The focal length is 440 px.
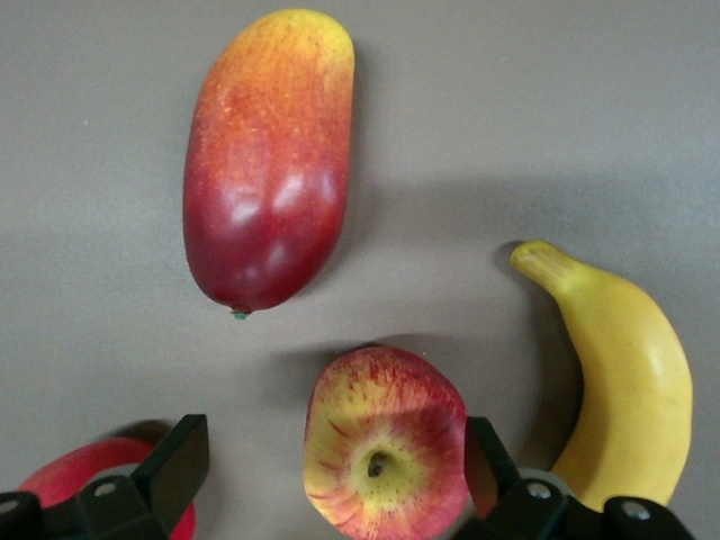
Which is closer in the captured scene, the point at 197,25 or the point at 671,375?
the point at 671,375

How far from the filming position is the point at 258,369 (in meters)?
0.220

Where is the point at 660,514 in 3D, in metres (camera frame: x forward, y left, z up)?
(0.095, -0.065, -0.053)

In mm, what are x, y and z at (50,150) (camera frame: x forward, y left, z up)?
(214, 155, 62)

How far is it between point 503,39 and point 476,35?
0.012 metres

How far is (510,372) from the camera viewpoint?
214 millimetres

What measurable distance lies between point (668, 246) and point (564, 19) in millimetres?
115

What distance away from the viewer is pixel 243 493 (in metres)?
0.228

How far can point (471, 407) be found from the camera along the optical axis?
216mm

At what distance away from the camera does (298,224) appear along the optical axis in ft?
0.529

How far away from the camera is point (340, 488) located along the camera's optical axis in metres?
0.155

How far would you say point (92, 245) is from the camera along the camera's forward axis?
0.218 meters

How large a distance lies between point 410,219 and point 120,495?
154 millimetres

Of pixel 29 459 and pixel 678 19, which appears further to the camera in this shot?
pixel 29 459

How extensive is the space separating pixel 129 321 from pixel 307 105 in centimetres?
14.5

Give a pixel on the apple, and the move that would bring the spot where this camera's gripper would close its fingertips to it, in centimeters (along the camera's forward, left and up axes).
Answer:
(386, 440), offset (-0.9, -1.8, 0.3)

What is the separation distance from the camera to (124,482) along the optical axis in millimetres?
107
